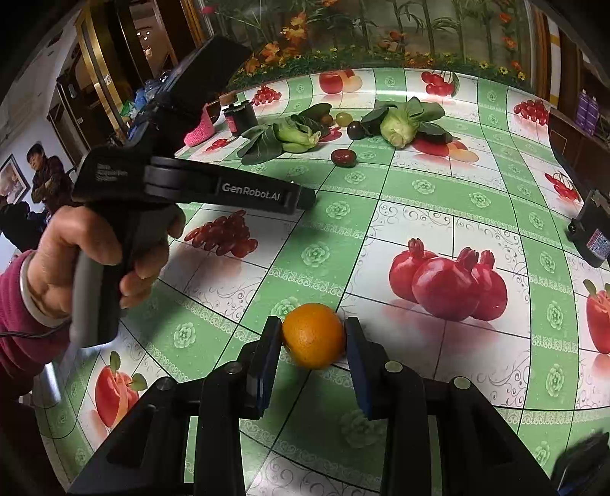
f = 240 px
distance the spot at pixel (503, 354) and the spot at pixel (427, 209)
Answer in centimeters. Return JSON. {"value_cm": 12.9}
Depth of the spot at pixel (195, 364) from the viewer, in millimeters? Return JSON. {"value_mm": 135}
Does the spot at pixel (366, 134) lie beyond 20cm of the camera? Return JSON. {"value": true}
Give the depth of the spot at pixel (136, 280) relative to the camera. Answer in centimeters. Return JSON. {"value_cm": 11.8}
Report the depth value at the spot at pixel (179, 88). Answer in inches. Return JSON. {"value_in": 3.1}
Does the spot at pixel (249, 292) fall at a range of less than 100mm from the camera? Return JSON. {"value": false}
